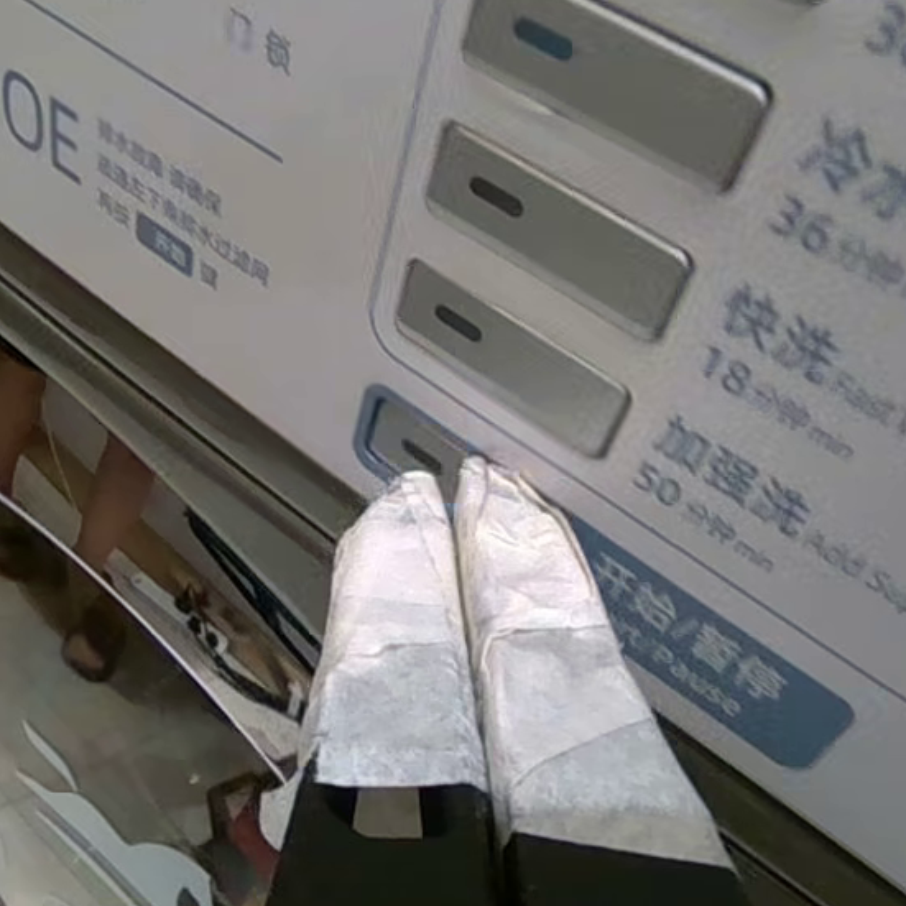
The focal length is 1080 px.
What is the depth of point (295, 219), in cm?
13.2
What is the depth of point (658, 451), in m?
0.115
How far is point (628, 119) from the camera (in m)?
0.097
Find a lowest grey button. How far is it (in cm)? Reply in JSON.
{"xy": [569, 235], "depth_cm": 10.8}
